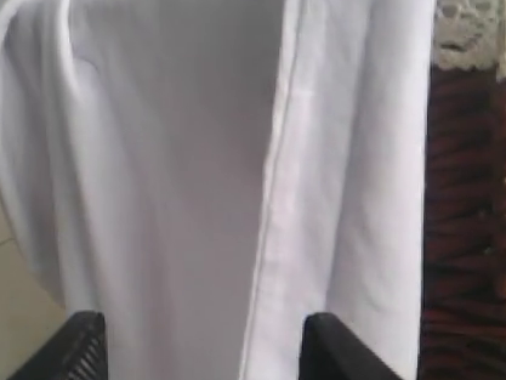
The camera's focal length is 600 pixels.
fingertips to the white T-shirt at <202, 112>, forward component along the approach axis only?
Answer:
5.8in or so.
